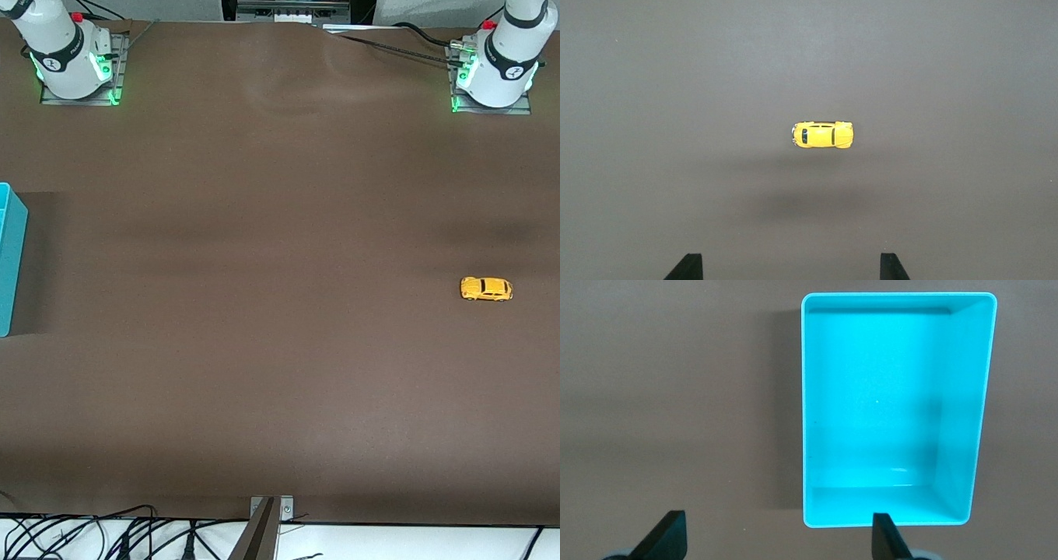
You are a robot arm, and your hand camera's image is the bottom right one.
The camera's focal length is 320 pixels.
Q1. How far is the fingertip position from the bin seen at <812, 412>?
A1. 35.2 cm

